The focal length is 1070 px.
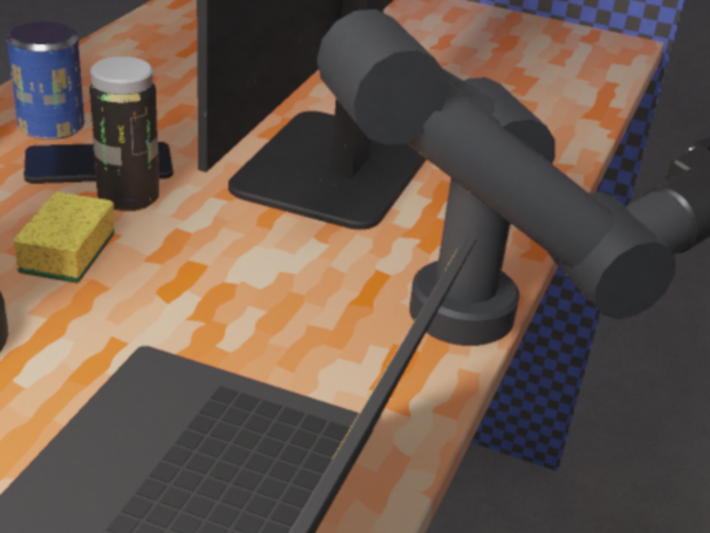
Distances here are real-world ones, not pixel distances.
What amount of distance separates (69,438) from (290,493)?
0.561 ft

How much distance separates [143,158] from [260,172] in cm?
14.4

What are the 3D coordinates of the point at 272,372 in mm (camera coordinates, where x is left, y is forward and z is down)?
(68, 879, 88)

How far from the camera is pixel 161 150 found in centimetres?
116.7

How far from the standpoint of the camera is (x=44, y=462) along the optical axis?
0.756 meters

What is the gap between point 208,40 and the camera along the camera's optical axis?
79.5 centimetres

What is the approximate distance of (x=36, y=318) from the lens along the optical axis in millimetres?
915

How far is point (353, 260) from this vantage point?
1031 mm

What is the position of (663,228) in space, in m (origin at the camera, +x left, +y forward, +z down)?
(-0.249, 0.870, -0.030)

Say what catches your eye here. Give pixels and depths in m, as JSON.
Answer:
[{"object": "jar", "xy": [125, 132], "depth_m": 1.017}, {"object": "sponge", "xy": [65, 238], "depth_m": 0.955}]

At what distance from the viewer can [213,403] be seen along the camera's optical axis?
82.2 cm

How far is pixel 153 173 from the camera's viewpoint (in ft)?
3.481

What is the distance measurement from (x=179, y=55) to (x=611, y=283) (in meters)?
0.767

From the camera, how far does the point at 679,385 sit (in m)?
2.300
